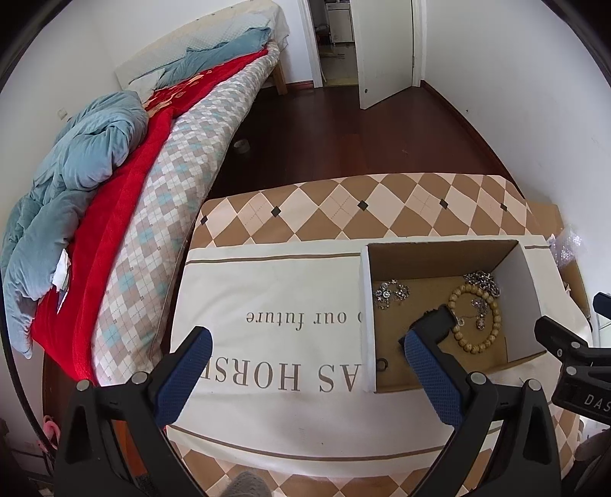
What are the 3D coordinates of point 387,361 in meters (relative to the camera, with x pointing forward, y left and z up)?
(0.206, -0.079, -0.100)

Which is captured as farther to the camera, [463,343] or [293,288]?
[293,288]

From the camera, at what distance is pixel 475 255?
0.198 metres

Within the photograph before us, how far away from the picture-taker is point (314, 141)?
1151 millimetres

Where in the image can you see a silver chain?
(483,281)

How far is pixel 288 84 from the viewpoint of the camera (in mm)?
1568

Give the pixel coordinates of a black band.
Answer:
[434,323]

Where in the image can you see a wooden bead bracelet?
(477, 317)

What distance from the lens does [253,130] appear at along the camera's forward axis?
4.356 ft

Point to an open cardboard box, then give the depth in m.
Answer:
(365, 306), 0.172 m

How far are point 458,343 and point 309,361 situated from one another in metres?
0.158

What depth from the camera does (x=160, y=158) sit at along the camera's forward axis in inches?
17.04

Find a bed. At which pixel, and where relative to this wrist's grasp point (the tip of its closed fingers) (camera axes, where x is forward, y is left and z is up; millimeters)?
[126,184], offset (235, 379, 194)

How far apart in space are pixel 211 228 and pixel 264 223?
8.6 centimetres

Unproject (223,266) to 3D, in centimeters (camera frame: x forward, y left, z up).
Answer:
(29.2, 10.9, -0.9)

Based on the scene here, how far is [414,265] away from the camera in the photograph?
0.719ft

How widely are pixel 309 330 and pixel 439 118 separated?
1629 millimetres

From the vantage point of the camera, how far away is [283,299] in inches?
10.14

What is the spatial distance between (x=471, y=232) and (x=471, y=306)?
106 millimetres

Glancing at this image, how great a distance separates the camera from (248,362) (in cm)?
22.8

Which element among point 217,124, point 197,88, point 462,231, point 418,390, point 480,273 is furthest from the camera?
point 197,88

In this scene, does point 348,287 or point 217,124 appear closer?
point 348,287
